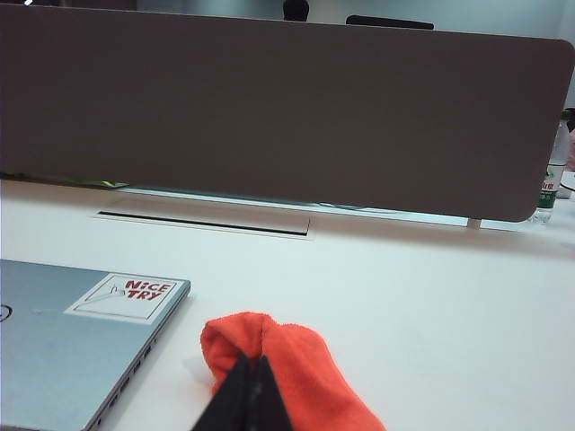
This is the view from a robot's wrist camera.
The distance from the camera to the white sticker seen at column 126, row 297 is 0.44 metres.
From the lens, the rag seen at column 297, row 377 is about 0.31 metres away.
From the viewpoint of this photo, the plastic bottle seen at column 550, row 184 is 0.81 metres away.
